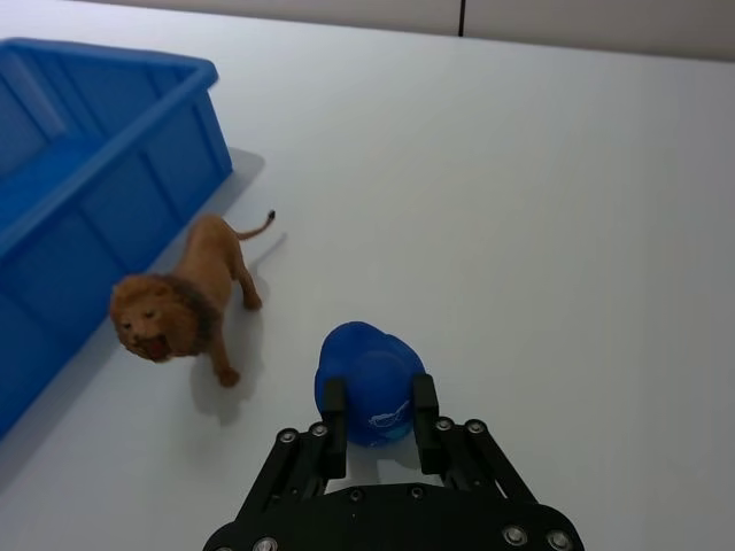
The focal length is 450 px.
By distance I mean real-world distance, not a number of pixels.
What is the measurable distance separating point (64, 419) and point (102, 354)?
0.034 meters

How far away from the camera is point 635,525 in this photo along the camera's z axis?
16.4cm

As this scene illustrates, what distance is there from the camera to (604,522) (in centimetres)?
16.5

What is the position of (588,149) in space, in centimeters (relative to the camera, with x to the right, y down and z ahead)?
(14.9, -8.4, 29.8)

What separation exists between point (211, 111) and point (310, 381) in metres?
0.176

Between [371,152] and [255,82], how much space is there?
15.0cm

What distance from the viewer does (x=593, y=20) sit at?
1.243 ft

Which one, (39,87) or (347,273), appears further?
(39,87)

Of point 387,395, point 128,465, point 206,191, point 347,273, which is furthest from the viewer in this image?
point 206,191

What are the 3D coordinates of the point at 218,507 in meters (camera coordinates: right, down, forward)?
(-0.058, 0.092, 0.177)

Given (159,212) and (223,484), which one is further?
(159,212)

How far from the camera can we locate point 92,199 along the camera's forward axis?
21.1 centimetres

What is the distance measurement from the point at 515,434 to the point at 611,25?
36.5cm

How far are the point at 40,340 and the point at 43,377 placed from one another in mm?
20

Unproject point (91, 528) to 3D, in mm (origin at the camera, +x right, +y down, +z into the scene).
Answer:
(-107, 99, 176)

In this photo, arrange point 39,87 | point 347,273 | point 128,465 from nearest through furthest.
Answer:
1. point 128,465
2. point 347,273
3. point 39,87

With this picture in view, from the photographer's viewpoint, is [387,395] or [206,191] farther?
[206,191]

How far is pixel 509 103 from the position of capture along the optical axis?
1.114 feet

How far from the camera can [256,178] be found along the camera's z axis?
1.008 feet

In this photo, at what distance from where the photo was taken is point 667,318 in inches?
8.51

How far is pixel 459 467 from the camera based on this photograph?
0.431 ft

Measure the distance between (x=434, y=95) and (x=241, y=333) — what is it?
0.796ft

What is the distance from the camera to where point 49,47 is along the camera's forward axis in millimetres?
296
